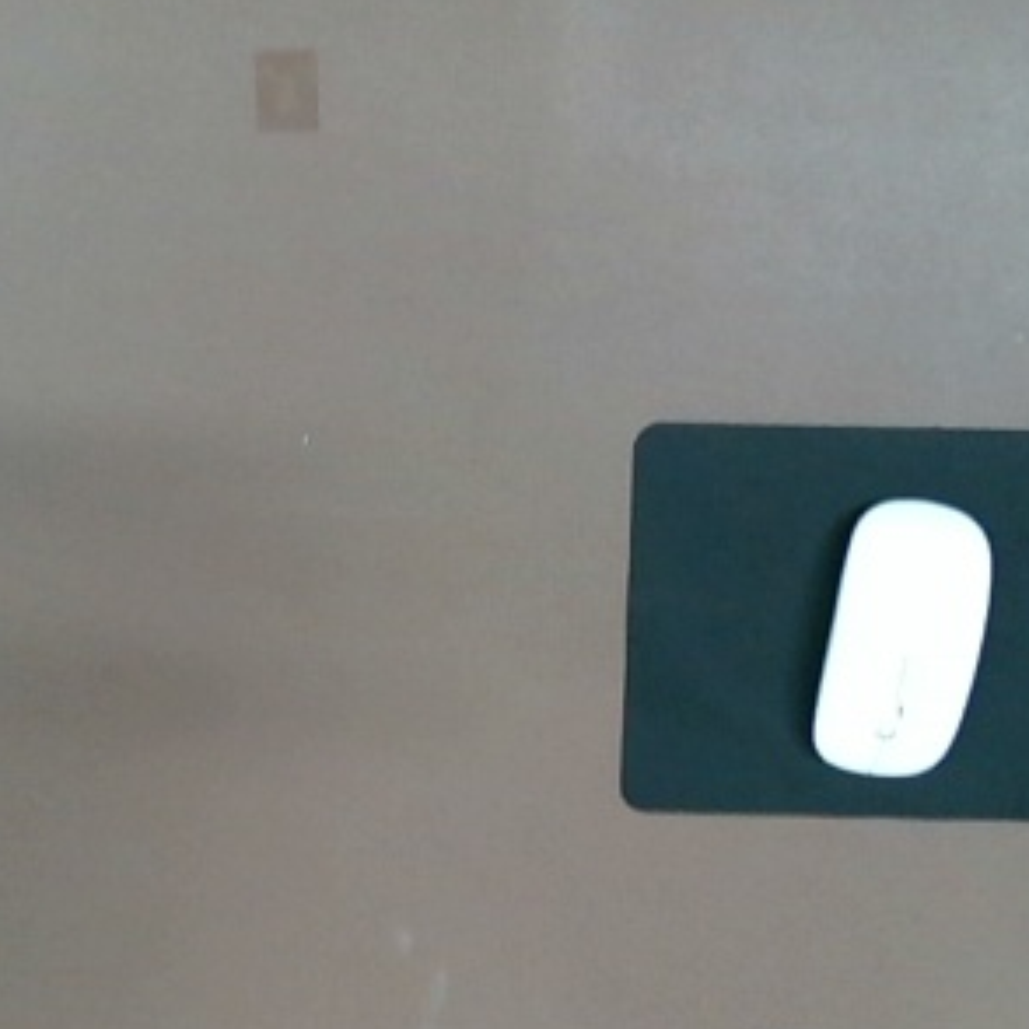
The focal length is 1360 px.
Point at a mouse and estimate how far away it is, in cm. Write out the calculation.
Pixel: (915, 565)
Endpoints: (878, 774), (932, 503)
Apparent size = sqrt((932 - 878)^2 + (774 - 503)^2) = 276 px
Actual size: about 11.3 cm
Depth = focal length * actual size / apparent size = 1360 * 11.3 / 276 = 55.7 cm
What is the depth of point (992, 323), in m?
0.526
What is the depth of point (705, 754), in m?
0.564
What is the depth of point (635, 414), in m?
0.537
